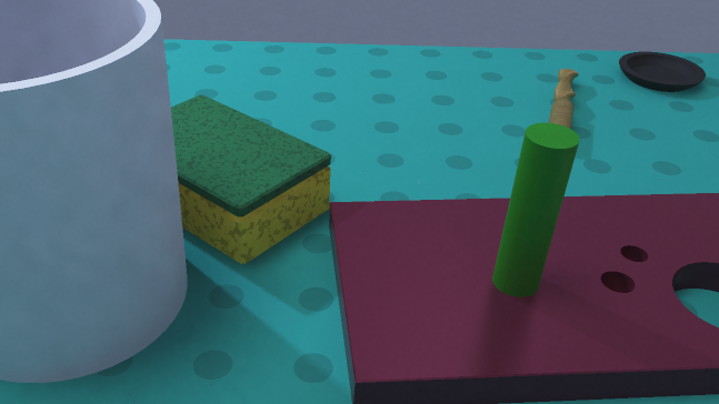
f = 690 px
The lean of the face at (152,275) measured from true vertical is 1 deg.
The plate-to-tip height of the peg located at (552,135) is 2.6 in.
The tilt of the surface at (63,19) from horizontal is 89 deg.
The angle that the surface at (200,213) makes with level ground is 90 deg.
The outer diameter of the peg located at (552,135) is 0.7 in.
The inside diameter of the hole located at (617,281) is 0.5 in.
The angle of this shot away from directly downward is 55 deg.
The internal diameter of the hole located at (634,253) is 0.4 in.
